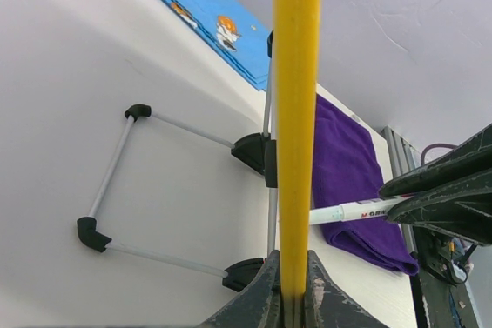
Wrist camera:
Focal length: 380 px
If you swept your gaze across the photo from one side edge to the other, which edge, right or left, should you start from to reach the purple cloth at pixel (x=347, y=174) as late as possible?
left
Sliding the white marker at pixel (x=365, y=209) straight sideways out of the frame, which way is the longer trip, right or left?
left
